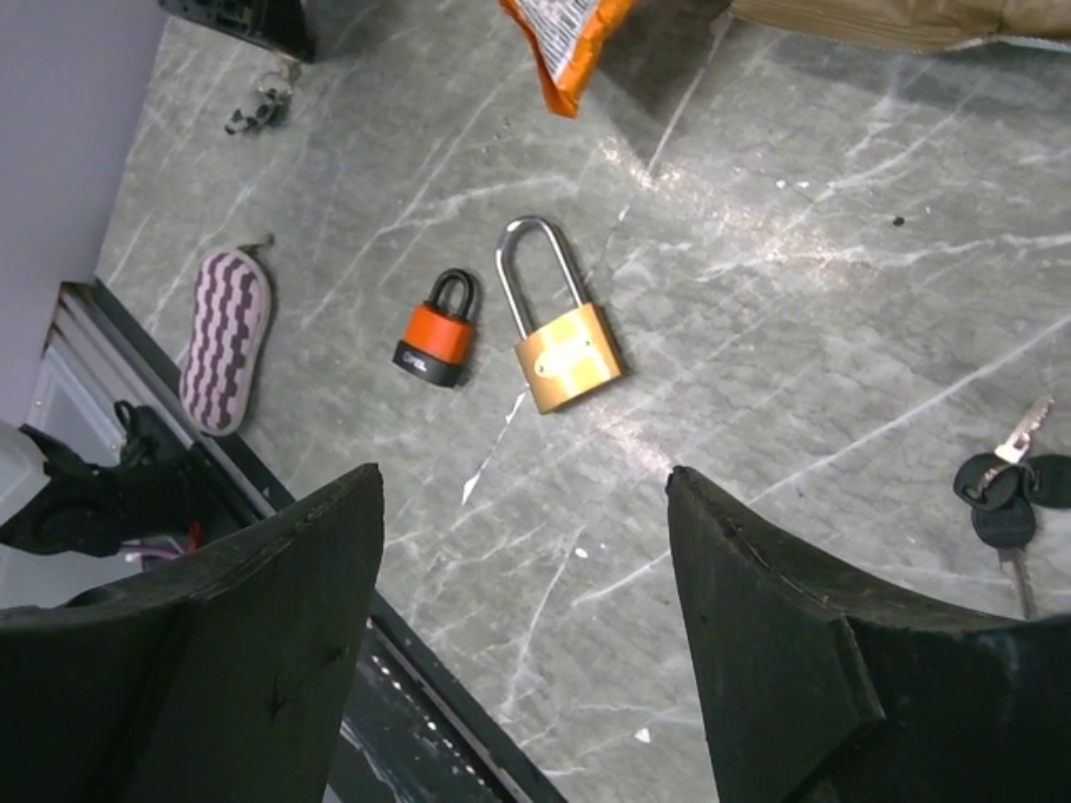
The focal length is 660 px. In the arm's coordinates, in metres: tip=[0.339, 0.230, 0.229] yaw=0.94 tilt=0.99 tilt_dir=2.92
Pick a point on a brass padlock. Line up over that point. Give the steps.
Brass padlock: at (566, 358)
Where the gripper would land: (763, 435)
Gap right in the picture ≈ -0.103 m
Gap up in the picture ≈ 0.041 m
Picture right, in the arm's axes = (cos(yaw), sin(yaw)) = (cos(0.94), sin(0.94)) = (0.590, 0.808)
Picture up, in the arm's axes = (-sin(yaw), cos(yaw)) = (-0.808, 0.590)
Move = gap right × picture right + gap up × picture up = -0.103 × (0.590, 0.808) + 0.041 × (-0.808, 0.590) = (-0.094, -0.059) m
Target = tip + move = (0.339, 0.230) + (-0.094, -0.059) = (0.245, 0.171) m
Length of the move = √((-0.094)² + (-0.059)²) = 0.111 m
Lined up to begin with (within 0.02 m)? 0.111 ≥ 0.02, so no
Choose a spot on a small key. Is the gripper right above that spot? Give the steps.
Small key: at (1046, 485)
Where the gripper would land: (763, 435)
Gap right in the picture ≈ 0.116 m
Gap up in the picture ≈ -0.017 m
Picture right, in the arm's axes = (cos(yaw), sin(yaw)) = (cos(0.94), sin(0.94)) = (0.590, 0.808)
Picture up, in the arm's axes = (-sin(yaw), cos(yaw)) = (-0.808, 0.590)
Move = gap right × picture right + gap up × picture up = 0.116 × (0.590, 0.808) + (-0.017) × (-0.808, 0.590) = (0.082, 0.084) m
Target = tip + move = (0.339, 0.230) + (0.082, 0.084) = (0.421, 0.314) m
Length of the move = √(0.082² + 0.084²) = 0.117 m
Lined up (within 0.02 m)? 0.117 ≥ 0.02, so no
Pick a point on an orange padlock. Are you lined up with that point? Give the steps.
Orange padlock: at (432, 350)
Where the gripper would land: (763, 435)
Gap right in the picture ≈ -0.196 m
Gap up in the picture ≈ 0.048 m
Picture right, in the arm's axes = (cos(yaw), sin(yaw)) = (cos(0.94), sin(0.94)) = (0.590, 0.808)
Picture up, in the arm's axes = (-sin(yaw), cos(yaw)) = (-0.808, 0.590)
Move = gap right × picture right + gap up × picture up = -0.196 × (0.590, 0.808) + 0.048 × (-0.808, 0.590) = (-0.154, -0.130) m
Target = tip + move = (0.339, 0.230) + (-0.154, -0.130) = (0.185, 0.100) m
Length of the move = √((-0.154)² + (-0.130)²) = 0.202 m
Lined up (within 0.02 m)? 0.202 ≥ 0.02, so no
